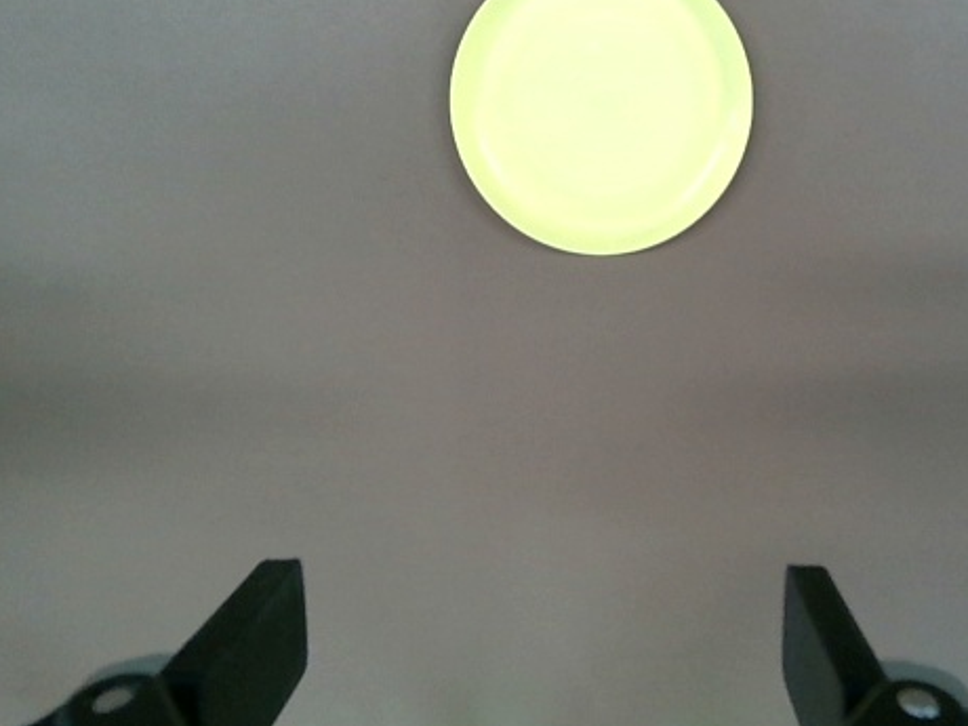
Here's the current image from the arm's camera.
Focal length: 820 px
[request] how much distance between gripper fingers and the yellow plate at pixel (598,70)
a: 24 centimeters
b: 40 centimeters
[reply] b
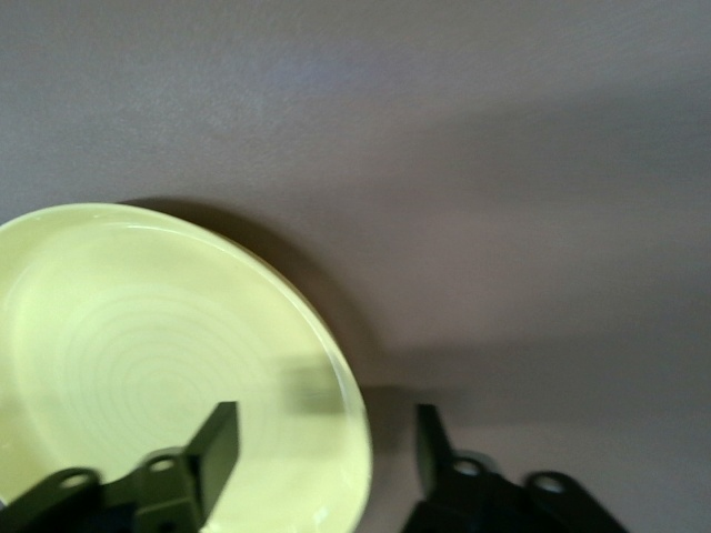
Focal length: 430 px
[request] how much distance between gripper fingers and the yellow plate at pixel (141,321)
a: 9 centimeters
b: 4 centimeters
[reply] a
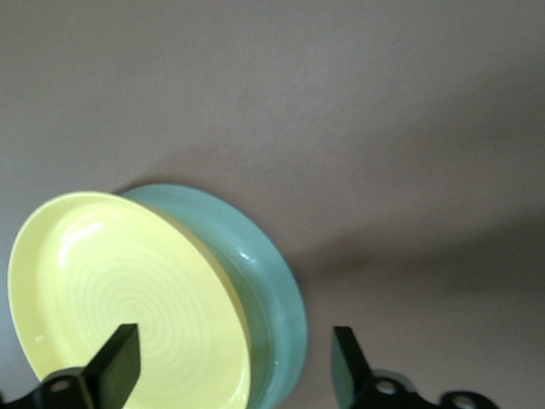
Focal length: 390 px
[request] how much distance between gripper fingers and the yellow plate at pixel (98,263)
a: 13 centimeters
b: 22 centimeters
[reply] a
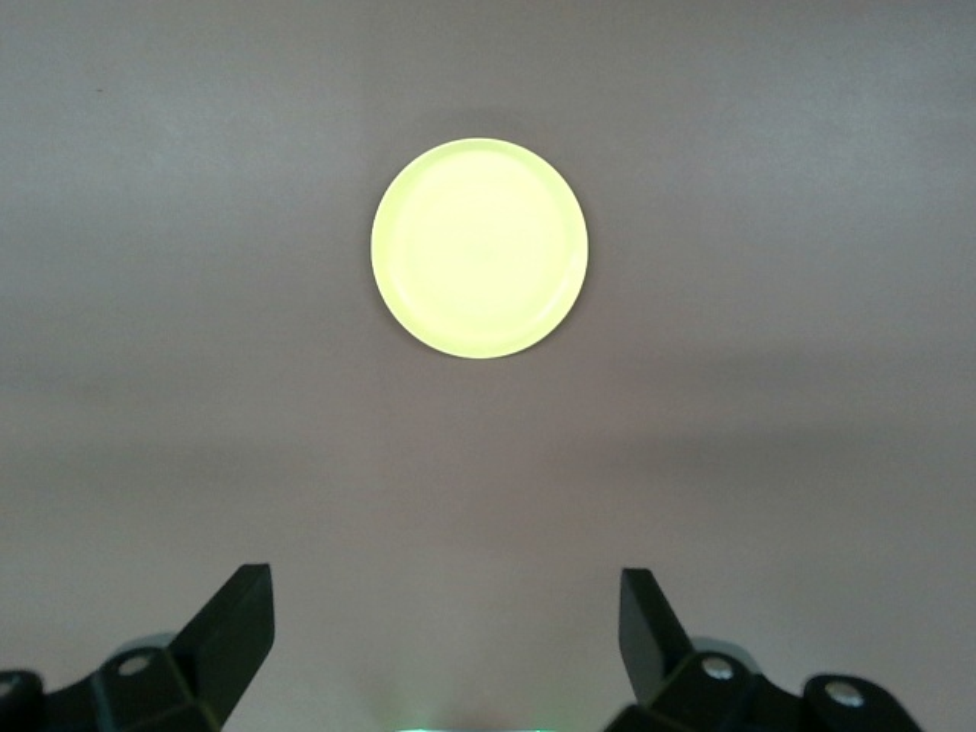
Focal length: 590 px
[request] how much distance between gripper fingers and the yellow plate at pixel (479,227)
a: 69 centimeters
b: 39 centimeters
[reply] b
